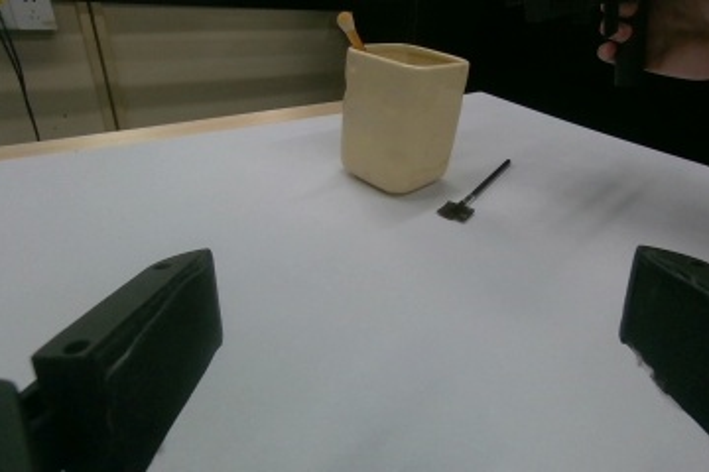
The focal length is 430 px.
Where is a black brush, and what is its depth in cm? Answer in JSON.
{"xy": [473, 193], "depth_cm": 39.3}
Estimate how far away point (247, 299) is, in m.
0.246
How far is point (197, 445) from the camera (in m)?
0.172
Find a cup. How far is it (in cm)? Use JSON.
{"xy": [400, 117], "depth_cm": 33.2}
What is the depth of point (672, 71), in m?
0.351
